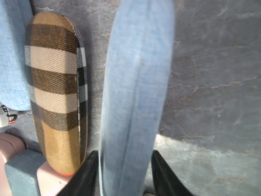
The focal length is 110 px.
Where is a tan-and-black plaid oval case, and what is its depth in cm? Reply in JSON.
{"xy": [56, 84], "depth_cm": 8.9}
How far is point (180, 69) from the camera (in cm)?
9.2
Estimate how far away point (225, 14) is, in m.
0.076
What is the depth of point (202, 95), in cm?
9.1
